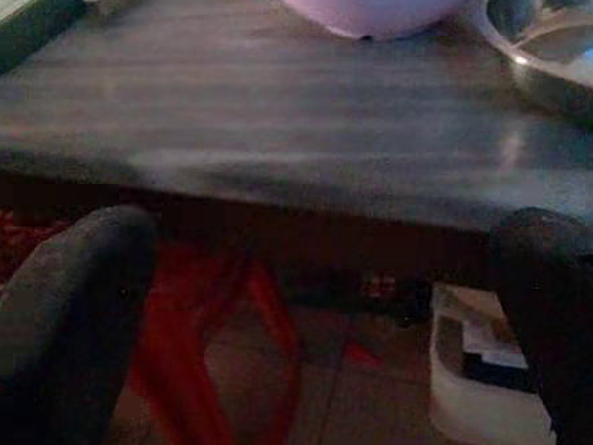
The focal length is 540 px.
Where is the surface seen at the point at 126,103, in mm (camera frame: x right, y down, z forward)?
(-83, -58, 259)

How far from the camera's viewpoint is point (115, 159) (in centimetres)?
23.0

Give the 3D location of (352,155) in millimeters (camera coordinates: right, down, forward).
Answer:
(23, -27, 214)

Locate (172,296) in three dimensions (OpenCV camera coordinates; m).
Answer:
(-0.112, 0.066, 0.489)

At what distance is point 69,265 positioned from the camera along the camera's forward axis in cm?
7.3

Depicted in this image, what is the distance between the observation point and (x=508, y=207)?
19.0cm

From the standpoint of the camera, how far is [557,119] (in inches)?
8.52

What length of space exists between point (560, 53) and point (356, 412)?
2.377ft

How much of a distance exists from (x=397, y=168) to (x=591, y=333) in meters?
0.138

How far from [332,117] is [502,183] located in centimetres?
7.8

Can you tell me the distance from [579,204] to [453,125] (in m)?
0.060

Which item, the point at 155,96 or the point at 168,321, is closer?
the point at 155,96

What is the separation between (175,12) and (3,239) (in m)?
0.344

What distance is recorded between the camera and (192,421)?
555 mm

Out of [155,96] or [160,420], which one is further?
[160,420]

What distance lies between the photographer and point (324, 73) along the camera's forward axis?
262mm

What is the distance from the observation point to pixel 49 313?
65mm

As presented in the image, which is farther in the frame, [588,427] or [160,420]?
[160,420]

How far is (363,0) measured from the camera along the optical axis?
0.243 metres

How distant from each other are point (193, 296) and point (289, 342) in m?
0.351

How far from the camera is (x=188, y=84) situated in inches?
10.52

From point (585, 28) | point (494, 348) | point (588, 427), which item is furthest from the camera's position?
point (494, 348)

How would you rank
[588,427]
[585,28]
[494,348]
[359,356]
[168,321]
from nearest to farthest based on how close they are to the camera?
1. [588,427]
2. [585,28]
3. [168,321]
4. [494,348]
5. [359,356]
